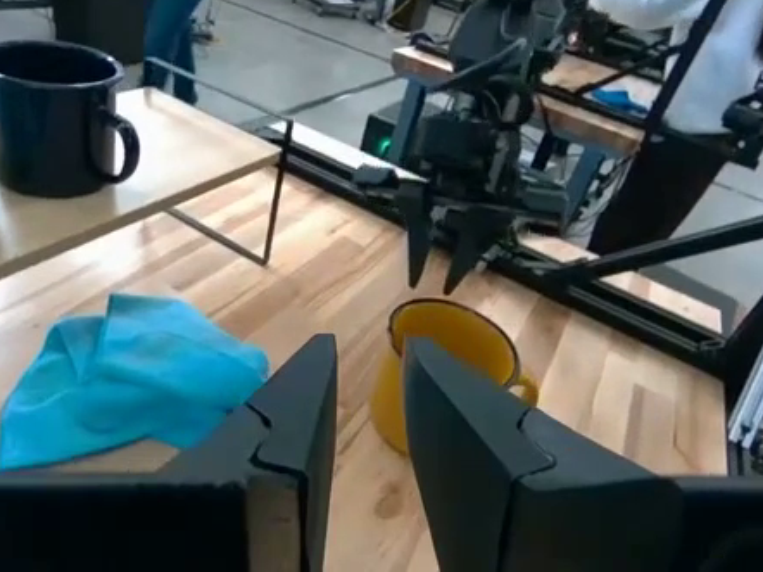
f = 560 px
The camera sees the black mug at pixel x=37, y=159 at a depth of 15.5 inches.
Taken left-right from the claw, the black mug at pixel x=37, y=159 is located 8.5 inches to the left.
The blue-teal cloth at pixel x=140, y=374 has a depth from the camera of 16.7 inches.
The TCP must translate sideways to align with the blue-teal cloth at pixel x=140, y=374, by 6.0 inches to the left.
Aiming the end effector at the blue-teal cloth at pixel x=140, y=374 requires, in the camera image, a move down.
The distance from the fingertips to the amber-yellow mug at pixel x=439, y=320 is 15.9 inches.
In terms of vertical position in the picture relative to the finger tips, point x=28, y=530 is further down.
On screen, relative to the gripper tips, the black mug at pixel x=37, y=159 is higher.
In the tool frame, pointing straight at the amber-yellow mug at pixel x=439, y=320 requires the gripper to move down.
